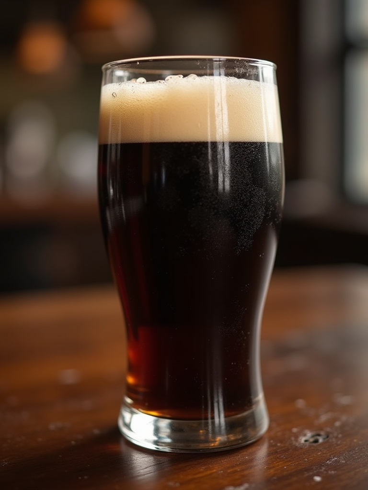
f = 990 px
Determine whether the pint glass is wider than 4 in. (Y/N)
N
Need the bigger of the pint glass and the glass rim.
the pint glass
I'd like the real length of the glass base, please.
~2.4 in
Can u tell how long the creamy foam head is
~2.9 in
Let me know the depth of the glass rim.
~15.7 in
